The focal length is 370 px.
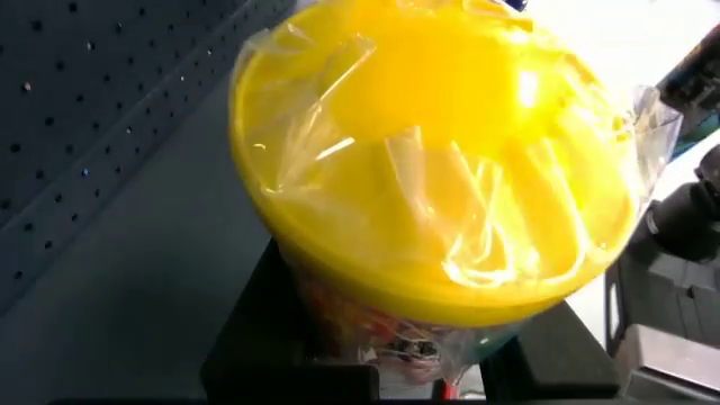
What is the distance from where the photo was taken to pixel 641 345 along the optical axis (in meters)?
0.411

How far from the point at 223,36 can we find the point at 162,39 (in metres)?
0.099

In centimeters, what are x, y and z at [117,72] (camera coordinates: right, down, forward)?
(-18.3, -10.4, 27.8)

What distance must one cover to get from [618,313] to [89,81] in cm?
59.1

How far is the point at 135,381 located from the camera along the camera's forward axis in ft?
0.776

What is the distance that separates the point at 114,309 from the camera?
0.848 ft

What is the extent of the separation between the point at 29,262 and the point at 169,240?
0.086 metres

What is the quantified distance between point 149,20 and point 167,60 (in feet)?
0.124

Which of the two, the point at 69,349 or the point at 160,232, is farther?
the point at 160,232

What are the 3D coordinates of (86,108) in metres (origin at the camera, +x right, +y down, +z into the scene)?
(-0.193, -0.072, 0.260)

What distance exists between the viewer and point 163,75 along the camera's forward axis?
326 mm

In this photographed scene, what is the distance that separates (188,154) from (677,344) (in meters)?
0.565

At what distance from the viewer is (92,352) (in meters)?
0.242

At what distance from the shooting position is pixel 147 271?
0.277m

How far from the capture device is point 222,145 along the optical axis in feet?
1.184

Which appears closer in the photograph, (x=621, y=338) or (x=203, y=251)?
(x=203, y=251)

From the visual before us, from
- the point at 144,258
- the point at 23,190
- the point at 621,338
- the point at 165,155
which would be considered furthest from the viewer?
the point at 621,338

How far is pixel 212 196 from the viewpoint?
32.5 cm

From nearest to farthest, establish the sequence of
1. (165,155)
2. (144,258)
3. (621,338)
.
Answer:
(144,258) → (165,155) → (621,338)

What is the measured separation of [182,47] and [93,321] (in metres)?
0.245

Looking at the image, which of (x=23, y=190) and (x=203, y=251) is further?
(x=203, y=251)

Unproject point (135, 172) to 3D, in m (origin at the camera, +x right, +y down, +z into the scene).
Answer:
(-0.198, -0.033, 0.326)

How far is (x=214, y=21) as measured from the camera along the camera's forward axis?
0.375m
